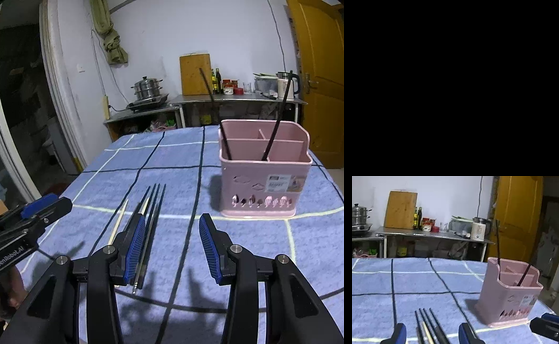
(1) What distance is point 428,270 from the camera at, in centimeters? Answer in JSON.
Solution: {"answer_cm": 56.7}
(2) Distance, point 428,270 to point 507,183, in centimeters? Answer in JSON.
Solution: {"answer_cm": 154.5}
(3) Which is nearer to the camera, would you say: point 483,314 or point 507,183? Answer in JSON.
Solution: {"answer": "point 483,314"}
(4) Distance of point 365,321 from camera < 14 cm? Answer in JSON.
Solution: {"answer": false}
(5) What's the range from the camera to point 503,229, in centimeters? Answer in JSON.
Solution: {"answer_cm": 169.7}
